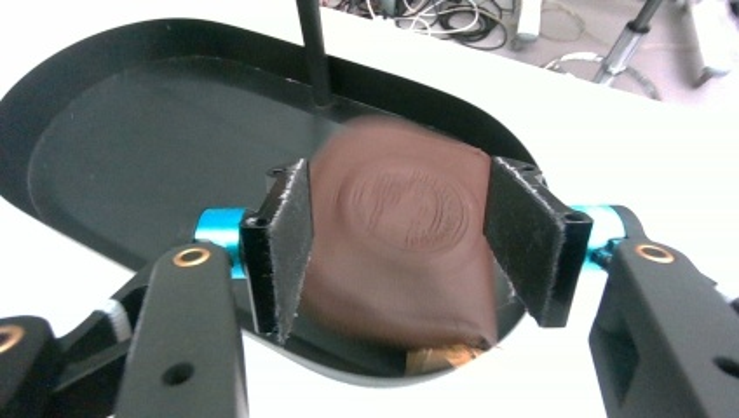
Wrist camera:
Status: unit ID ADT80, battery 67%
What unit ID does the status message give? ADT80
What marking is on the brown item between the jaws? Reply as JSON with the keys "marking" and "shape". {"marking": "embossed emblem", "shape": "round"}
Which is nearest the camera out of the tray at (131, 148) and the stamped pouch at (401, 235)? the stamped pouch
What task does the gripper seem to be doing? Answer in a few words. Picking up or placing a brown item
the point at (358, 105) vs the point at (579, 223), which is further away the point at (358, 105)
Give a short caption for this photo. Gripper holding a brown item over a black tray
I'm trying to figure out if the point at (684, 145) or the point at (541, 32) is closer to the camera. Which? the point at (684, 145)
